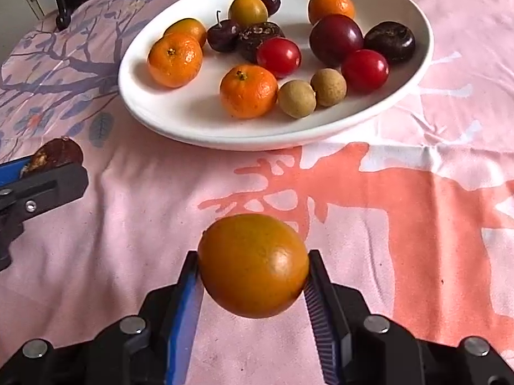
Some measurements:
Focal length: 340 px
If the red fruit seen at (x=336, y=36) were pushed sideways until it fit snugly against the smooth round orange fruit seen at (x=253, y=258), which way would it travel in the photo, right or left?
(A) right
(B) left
(B)
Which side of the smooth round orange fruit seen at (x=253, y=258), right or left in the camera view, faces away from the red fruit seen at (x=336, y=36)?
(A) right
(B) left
(B)
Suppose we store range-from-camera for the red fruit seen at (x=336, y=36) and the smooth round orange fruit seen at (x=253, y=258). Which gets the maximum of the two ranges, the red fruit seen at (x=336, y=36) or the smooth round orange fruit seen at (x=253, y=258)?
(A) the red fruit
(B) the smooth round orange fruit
(A)
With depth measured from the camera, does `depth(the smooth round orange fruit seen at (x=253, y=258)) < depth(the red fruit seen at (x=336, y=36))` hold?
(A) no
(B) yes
(B)
